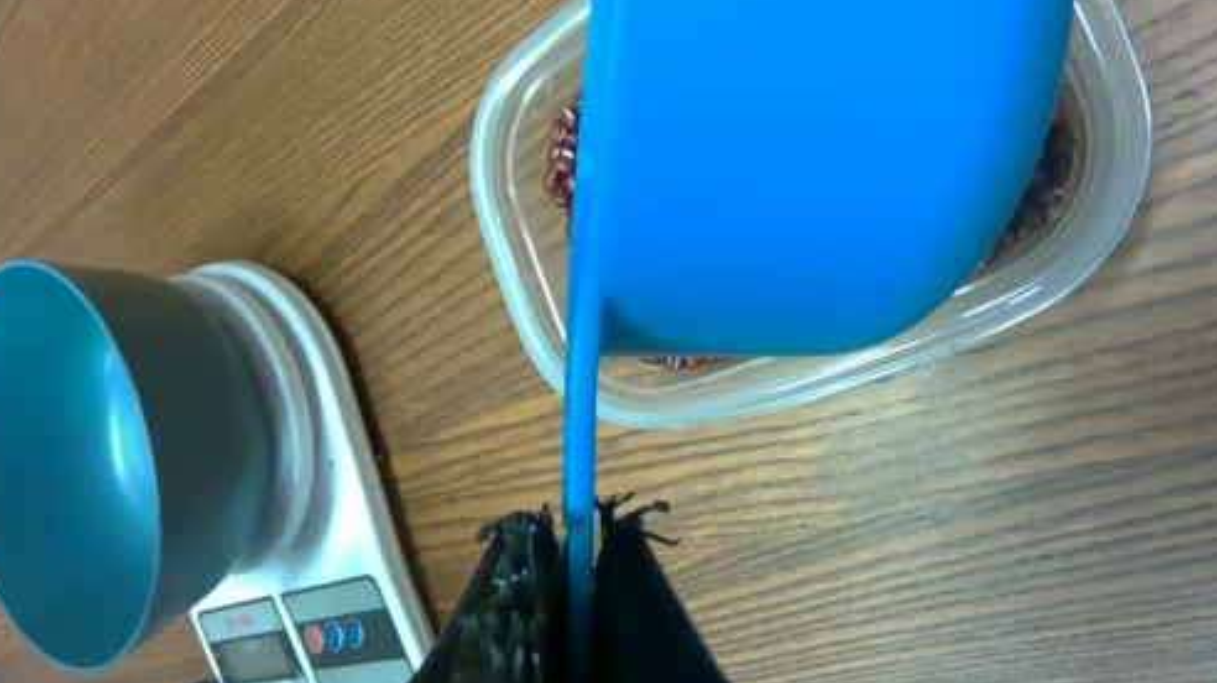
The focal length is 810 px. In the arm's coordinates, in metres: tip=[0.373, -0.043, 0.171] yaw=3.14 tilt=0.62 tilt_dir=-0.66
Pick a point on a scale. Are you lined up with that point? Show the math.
Scale: pixel (310, 622)
Spot straight below the gripper: (826, 384)
Error right in the image ≈ -0.244 m
Error up in the image ≈ -0.148 m
Image right, in the arm's axes = (cos(yaw), sin(yaw)) = (cos(3.14), sin(3.14)) = (-1.000, 0.002)
Image up, in the arm's axes = (-sin(yaw), cos(yaw)) = (-0.002, -1.000)
Move = error right · image right + error up · image up = -0.244 · (-1.000, 0.002) + (-0.148) · (-0.002, -1.000) = (0.244, 0.148) m
New position = tip + move = (0.373, -0.043) + (0.244, 0.148) = (0.617, 0.105) m
Length of the move = √(0.244² + 0.148²) = 0.285 m
Lined up (within 0.02 m)? 0.285 ≥ 0.02, so no
